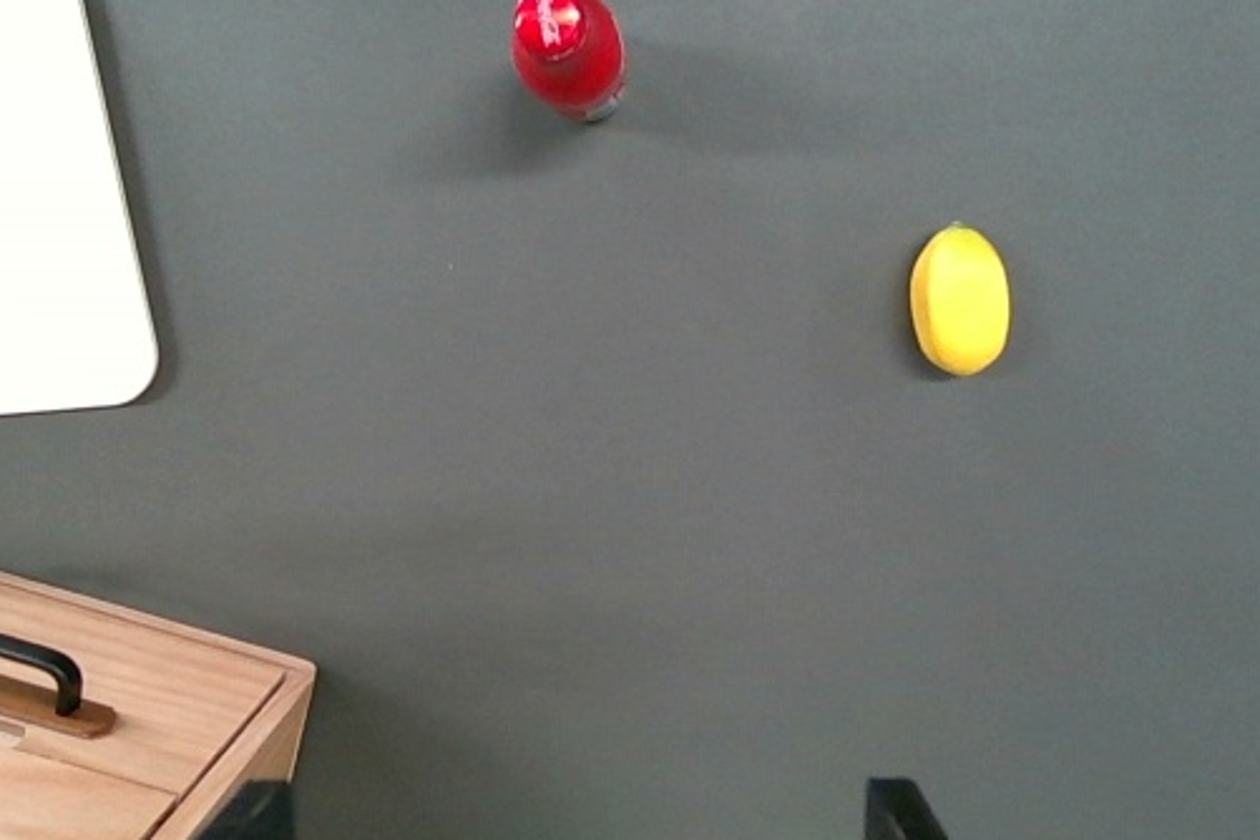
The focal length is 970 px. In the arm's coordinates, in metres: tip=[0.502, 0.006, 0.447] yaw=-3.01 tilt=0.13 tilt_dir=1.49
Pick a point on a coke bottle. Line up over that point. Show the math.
Coke bottle: pixel (567, 49)
Where the gripper would land: (635, 368)
Error right in the image ≈ -0.025 m
Error up in the image ≈ 0.165 m
Image right, in the arm's axes = (cos(yaw), sin(yaw)) = (cos(-3.01), sin(-3.01)) = (-0.991, -0.131)
Image up, in the arm's axes = (-sin(yaw), cos(yaw)) = (0.131, -0.991)
Move = error right × image right + error up × image up = -0.025 × (-0.991, -0.131) + 0.165 × (0.131, -0.991) = (0.046, -0.160) m
Target = tip + move = (0.502, 0.006) + (0.046, -0.160) = (0.548, -0.154) m
Length of the move = √(0.046² + (-0.160)²) = 0.166 m
Lined up before the move (within 0.02 m)? 0.166 ≥ 0.02, so no
